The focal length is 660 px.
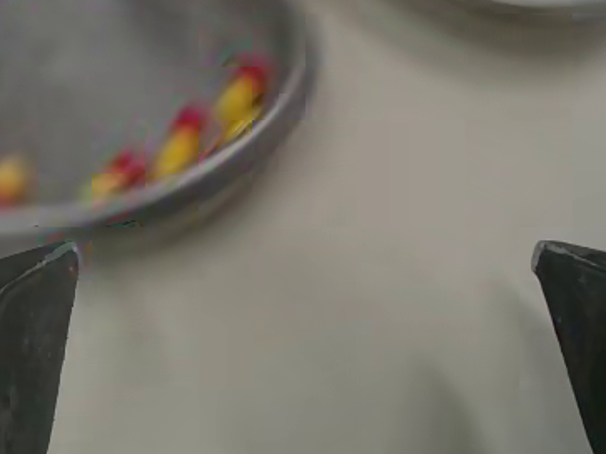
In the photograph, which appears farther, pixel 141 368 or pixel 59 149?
pixel 59 149

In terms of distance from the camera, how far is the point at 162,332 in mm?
128

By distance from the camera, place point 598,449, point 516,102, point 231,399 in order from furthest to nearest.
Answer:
point 516,102, point 231,399, point 598,449

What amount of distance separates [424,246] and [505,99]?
0.051m

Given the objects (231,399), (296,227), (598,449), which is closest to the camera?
(598,449)

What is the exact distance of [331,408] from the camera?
0.124 m

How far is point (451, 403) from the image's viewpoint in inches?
4.94

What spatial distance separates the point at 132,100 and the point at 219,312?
59 millimetres

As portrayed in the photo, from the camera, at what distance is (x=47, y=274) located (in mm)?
85

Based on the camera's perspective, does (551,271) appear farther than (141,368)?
No

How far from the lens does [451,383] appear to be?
12.8 cm

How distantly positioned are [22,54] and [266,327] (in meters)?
0.096

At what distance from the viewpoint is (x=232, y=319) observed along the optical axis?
0.432 feet

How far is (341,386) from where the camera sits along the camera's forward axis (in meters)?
0.126

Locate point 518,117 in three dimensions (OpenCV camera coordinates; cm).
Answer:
(5.4, -2.7, 16.7)

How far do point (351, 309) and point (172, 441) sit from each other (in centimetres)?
4.4

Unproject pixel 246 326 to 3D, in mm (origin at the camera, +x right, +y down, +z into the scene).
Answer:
(-11, 20, 131)

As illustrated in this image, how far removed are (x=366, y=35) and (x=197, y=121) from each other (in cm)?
5.5

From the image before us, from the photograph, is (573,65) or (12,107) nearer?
(12,107)

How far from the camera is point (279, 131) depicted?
147 mm

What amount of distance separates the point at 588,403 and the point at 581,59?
0.386 feet

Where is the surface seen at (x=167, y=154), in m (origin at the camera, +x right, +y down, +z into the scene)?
(-0.030, -0.016, 0.146)

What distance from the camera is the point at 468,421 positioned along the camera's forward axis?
0.124m
